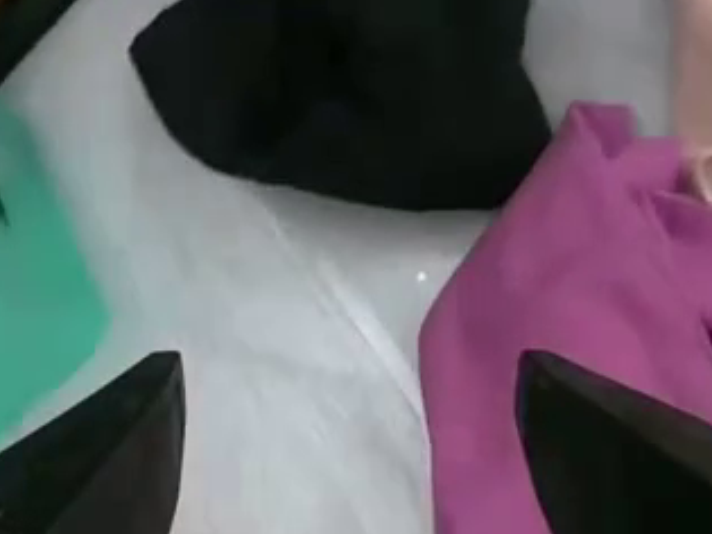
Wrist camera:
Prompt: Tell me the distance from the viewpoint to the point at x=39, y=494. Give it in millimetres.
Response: Roughly 62 millimetres from the viewpoint.

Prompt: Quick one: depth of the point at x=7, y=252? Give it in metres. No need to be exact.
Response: 0.52 metres from the camera.

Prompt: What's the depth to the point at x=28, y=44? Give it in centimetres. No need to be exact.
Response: 58 centimetres or so.

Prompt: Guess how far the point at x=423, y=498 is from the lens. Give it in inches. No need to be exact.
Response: Approximately 13 inches.

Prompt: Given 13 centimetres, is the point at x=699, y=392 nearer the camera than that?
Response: No.

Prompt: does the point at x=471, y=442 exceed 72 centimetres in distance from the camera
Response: No.

